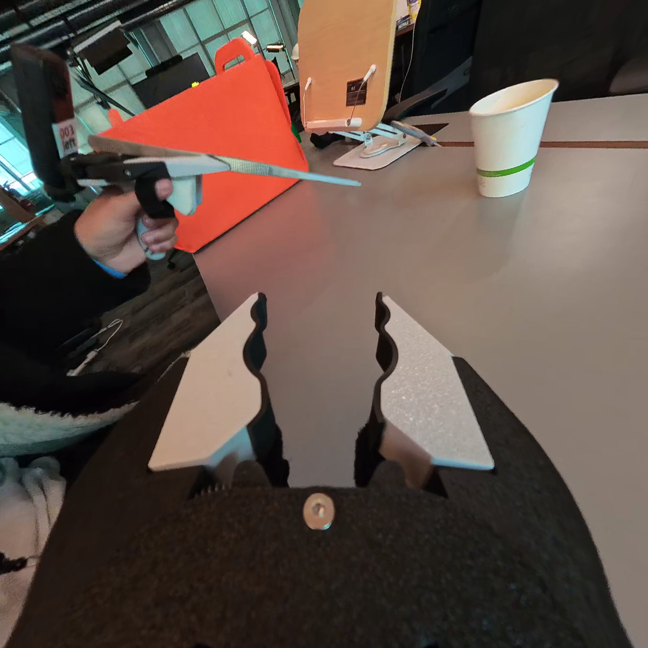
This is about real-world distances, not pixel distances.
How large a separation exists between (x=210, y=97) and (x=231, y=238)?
28.3cm

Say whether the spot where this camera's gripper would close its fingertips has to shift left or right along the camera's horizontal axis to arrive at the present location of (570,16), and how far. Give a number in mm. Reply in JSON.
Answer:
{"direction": "right", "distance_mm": 605}

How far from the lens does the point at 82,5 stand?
4354 mm

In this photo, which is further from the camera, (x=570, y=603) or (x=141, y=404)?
(x=141, y=404)

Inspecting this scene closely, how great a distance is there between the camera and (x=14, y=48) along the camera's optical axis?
0.228 metres

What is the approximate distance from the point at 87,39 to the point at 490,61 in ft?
6.047

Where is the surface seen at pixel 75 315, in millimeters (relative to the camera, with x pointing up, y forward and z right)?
(10, 344, -315)

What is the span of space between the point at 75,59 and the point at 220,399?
87.92 inches

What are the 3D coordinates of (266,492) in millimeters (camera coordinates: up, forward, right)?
(-32, 52, -11)

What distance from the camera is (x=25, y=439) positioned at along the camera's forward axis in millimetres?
287

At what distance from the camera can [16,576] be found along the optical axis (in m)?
0.208

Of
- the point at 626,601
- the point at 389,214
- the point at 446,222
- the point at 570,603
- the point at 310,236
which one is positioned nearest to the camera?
the point at 570,603

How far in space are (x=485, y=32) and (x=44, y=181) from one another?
1.178m

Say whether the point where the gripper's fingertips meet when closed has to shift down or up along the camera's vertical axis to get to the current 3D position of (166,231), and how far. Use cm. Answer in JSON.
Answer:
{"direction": "up", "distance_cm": 10.1}

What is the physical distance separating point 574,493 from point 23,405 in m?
0.491

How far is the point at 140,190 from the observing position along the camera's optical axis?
11.24 inches

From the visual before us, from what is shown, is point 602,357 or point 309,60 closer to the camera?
point 602,357

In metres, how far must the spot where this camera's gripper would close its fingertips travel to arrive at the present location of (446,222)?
0.332

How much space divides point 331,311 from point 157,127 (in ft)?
1.750

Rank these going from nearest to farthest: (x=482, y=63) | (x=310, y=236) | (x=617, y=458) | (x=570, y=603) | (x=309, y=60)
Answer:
(x=570, y=603), (x=617, y=458), (x=310, y=236), (x=309, y=60), (x=482, y=63)

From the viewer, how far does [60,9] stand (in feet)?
13.881

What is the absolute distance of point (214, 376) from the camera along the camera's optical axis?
84 mm

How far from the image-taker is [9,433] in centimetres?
27.2

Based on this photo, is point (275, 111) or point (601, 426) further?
point (275, 111)

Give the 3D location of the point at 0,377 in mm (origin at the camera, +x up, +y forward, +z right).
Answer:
(-56, 282, -336)

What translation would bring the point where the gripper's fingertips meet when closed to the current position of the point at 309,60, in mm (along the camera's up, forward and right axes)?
(603, 485, -33)

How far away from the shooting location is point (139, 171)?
0.275 meters
